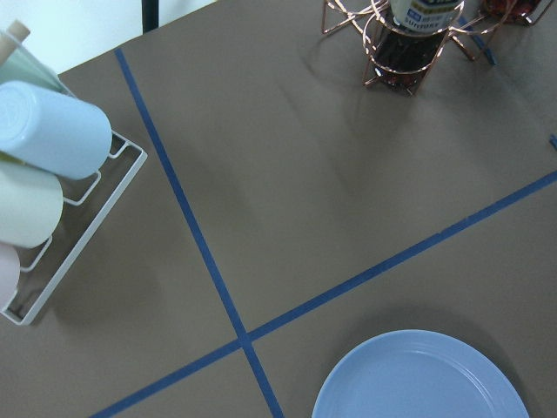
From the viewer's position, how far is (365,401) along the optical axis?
39.3 cm

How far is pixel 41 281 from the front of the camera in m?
0.443

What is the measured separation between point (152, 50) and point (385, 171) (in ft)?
1.075

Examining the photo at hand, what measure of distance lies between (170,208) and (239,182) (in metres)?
0.084

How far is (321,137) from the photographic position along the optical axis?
469mm

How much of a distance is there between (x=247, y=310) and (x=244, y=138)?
0.197 m

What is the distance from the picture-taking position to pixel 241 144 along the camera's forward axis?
473 millimetres

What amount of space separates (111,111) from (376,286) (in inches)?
14.74

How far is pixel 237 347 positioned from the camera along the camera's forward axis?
1.359 feet

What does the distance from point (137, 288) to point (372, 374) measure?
0.259 metres

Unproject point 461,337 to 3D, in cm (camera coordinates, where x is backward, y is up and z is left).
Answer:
(-40.7, -12.7, -18.4)

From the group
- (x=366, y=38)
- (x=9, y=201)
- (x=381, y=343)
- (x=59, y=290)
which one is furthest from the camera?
(x=366, y=38)

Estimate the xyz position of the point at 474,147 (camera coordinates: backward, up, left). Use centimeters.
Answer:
(-45.3, 7.2, -21.9)

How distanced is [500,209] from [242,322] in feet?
0.984

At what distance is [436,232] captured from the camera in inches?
17.01

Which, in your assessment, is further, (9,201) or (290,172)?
(290,172)

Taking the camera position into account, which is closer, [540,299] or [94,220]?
[540,299]

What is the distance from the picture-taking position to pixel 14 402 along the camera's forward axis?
1.357 feet

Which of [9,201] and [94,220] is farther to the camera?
[94,220]

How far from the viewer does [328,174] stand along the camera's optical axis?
45.6 centimetres

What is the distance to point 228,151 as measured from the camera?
472 mm

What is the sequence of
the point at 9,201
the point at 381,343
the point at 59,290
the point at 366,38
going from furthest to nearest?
the point at 366,38
the point at 59,290
the point at 381,343
the point at 9,201

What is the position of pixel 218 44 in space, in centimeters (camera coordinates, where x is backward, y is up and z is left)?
(-51.1, 21.0, 7.6)
